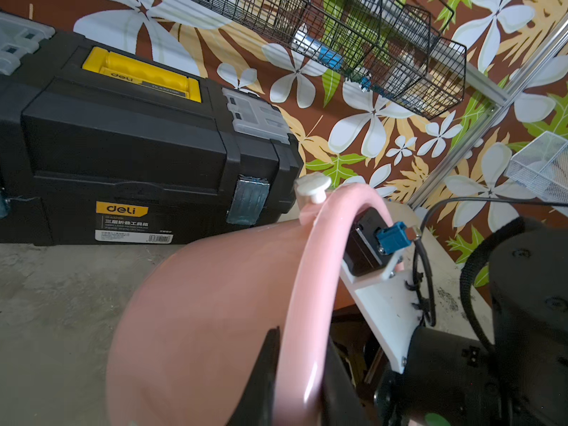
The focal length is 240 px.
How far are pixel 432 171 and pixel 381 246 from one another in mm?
834

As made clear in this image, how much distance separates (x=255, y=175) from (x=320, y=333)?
267 millimetres

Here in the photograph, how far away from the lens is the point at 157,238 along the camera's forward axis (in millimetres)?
348

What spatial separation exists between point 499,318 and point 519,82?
2.791 feet

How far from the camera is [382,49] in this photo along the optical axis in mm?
459

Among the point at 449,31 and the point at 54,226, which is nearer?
the point at 54,226

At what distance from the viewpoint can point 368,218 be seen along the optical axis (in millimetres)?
145

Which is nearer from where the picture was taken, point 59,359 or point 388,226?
point 388,226

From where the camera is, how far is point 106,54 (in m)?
0.308

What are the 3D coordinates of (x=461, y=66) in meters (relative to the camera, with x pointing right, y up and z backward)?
(0.419, 0.322, -0.527)

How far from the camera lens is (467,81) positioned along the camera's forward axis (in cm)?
57.3

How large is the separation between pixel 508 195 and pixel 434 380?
0.747 metres

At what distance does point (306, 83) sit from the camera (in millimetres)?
520

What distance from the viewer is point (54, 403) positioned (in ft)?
0.736

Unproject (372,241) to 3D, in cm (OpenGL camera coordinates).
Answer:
(5.5, -1.6, -14.4)

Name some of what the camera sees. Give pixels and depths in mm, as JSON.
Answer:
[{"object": "wall", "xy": [398, 128], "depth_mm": 655}, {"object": "black-and-yellow toolbox", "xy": [127, 146], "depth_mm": 250}]

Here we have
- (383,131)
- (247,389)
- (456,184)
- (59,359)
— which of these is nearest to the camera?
(247,389)

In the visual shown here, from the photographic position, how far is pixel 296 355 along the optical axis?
0.228ft
